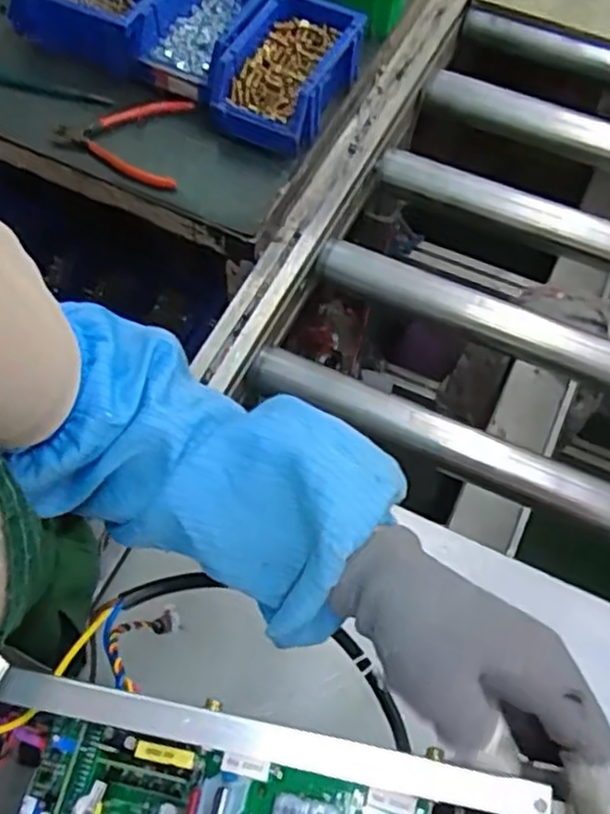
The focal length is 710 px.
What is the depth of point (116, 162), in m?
0.74
